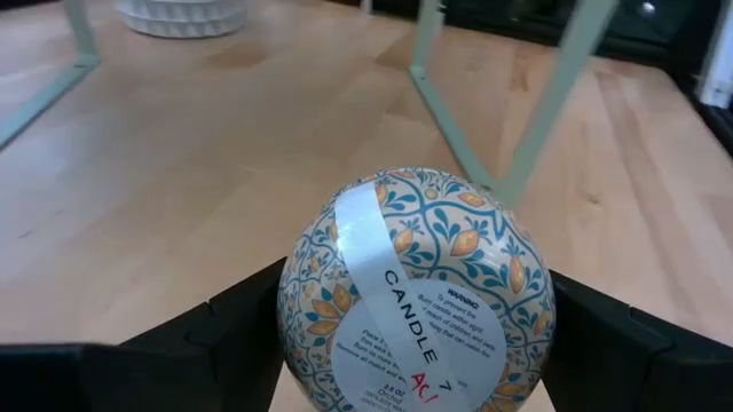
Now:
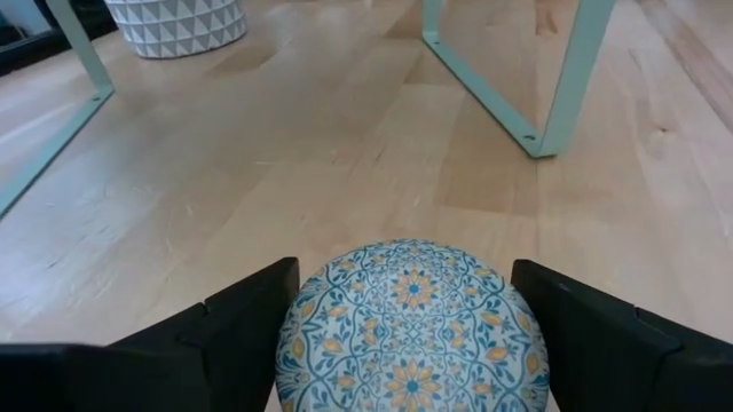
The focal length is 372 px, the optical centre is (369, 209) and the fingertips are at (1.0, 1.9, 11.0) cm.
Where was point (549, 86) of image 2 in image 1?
[510, 143]
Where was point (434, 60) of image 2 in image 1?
[416, 95]
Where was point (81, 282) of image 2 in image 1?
[53, 257]
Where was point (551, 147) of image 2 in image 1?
[503, 200]
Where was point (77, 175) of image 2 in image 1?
[53, 146]
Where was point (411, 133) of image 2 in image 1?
[385, 164]
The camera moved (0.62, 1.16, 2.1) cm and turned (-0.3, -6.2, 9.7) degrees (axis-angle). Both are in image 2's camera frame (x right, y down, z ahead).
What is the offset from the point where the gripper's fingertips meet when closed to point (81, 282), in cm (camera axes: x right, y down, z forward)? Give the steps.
Same point in image 1: (53, 257)
Lens distortion: small
Without the rotation = (53, 257) rotated by (0.3, 6.2, -9.7) degrees = (128, 297)
Disparity in x = 128 - 81 = 47 px
Pixels from centre = 128 - 369 = -241 px
Depth = (focal length * move right - pixels from centre * move ahead) / disparity = (372 * 0.62 - (-241) * 2.1) / 47 = (230.64 - (-506.1)) / 47 = 736.74 / 47 = 15.7 cm
Right of the camera = (x - centre x) * depth / focal length = (81 - 369) * 15.7 / 372 = -12.2 cm
Down from the camera = (y - centre y) * depth / focal length = (282 - 209) * 15.7 / 372 = 3.1 cm
From the fingertips = (right, down, depth) - fingertips = (-12.2, 3.1, 15.7) - (1.0, 1.9, 11.0) = (-13.2, 1.2, 4.7) cm
Between the fingers? no
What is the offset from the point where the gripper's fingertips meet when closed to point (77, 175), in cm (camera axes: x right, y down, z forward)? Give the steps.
Same point in image 1: (53, 146)
Lens distortion: small
Without the rotation = (53, 146) rotated by (0.3, 6.2, -9.7) degrees = (111, 196)
Disparity in x = 111 - 77 = 34 px
Pixels from centre = 111 - 369 = -258 px
Depth = (focal length * move right - pixels from centre * move ahead) / disparity = (372 * 0.62 - (-258) * 2.1) / 34 = (230.64 - (-541.8)) / 34 = 772.44 / 34 = 22.7 cm
Right of the camera: about -18.1 cm
Down from the camera: about -2.1 cm
From the fingertips = (right, down, depth) - fingertips = (-18.1, -2.1, 22.7) - (1.0, 1.9, 11.0) = (-19.1, -4.0, 11.7) cm
Between the fingers? no
